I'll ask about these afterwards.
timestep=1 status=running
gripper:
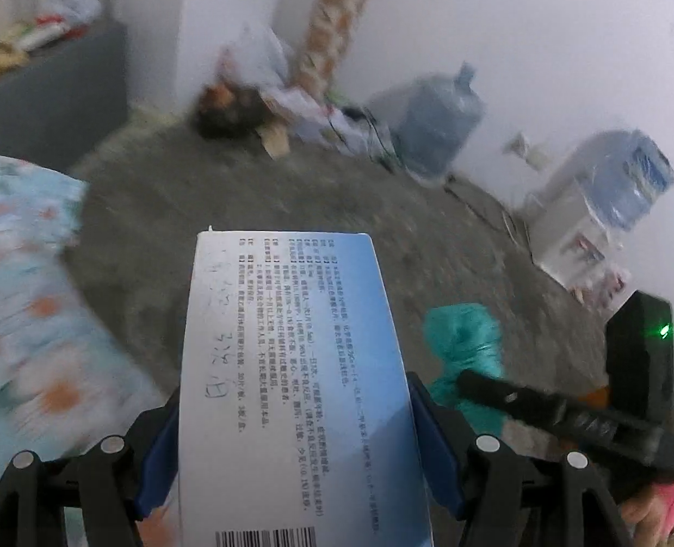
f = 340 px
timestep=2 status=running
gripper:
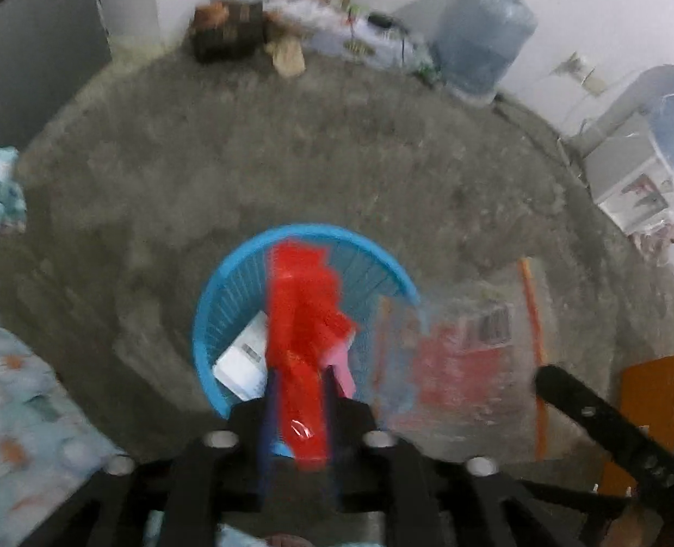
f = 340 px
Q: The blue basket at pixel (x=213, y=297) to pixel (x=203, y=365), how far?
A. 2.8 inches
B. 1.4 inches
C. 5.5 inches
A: A
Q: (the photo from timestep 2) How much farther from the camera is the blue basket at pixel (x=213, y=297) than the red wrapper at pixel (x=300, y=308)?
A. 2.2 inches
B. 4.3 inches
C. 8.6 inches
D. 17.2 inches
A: C
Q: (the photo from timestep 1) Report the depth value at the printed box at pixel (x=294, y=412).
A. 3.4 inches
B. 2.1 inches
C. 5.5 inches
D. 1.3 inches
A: A
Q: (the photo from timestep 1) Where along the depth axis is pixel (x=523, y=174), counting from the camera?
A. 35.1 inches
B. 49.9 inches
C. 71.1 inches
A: B
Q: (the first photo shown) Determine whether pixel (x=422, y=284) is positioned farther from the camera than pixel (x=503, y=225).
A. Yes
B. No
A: B
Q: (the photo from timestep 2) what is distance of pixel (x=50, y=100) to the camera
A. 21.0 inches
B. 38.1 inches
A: A
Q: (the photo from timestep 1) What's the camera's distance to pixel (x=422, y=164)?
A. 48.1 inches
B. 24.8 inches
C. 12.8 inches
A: A
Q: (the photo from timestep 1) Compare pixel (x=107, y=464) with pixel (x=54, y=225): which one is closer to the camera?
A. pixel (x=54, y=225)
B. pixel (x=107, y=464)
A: B
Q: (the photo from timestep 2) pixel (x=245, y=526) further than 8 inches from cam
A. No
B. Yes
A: B
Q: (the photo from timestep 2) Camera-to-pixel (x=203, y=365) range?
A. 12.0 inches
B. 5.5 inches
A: A
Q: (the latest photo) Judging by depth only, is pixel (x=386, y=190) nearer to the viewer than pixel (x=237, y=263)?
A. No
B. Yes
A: A
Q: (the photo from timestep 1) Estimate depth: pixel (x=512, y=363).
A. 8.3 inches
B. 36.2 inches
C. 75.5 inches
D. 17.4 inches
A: B
